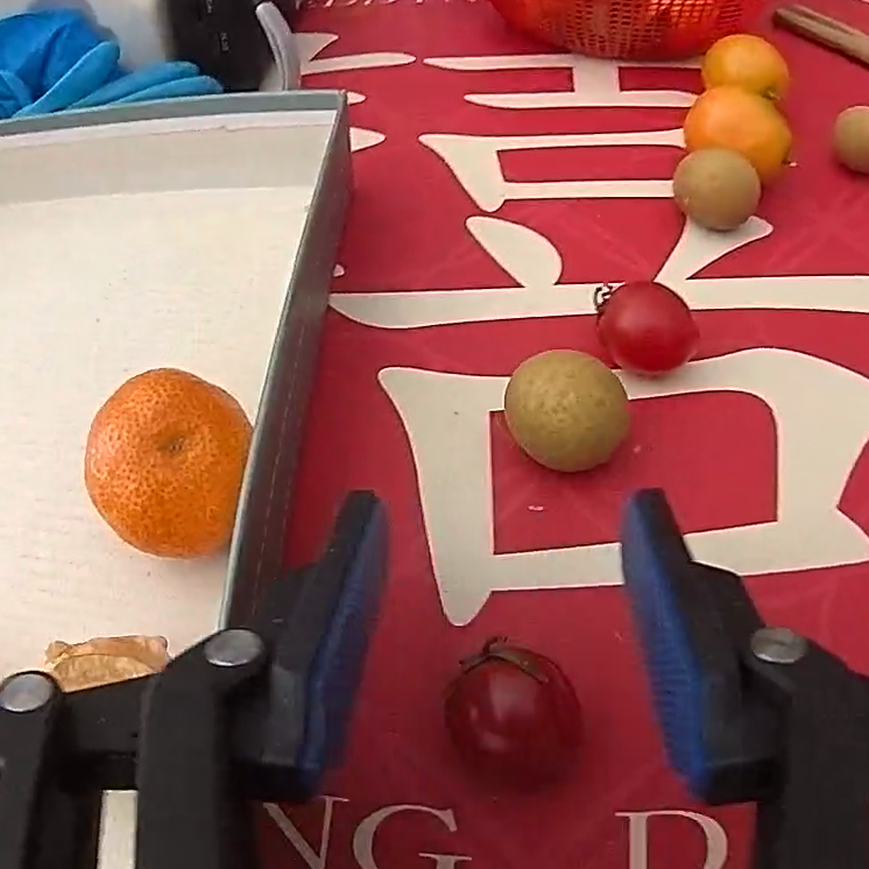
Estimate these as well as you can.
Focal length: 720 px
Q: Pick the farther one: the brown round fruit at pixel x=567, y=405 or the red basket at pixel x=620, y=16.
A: The red basket
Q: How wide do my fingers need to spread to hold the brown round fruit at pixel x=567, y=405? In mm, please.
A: Approximately 26 mm
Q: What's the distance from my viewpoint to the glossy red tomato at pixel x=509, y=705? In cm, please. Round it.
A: Approximately 11 cm
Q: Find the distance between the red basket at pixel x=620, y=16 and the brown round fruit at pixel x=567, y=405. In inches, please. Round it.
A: Approximately 8 in
